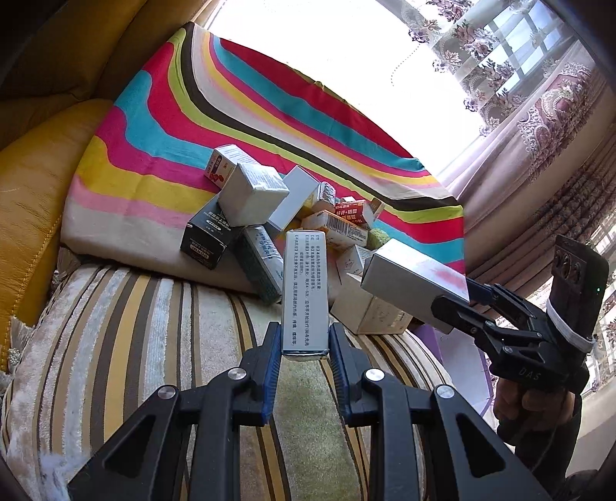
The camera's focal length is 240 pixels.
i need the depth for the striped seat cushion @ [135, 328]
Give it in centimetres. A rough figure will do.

About 12cm.

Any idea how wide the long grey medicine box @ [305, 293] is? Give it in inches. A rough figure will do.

That'd be about 1in.

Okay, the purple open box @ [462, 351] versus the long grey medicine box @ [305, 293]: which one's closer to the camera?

The long grey medicine box is closer.

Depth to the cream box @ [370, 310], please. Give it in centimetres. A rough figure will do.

It's 23cm away.

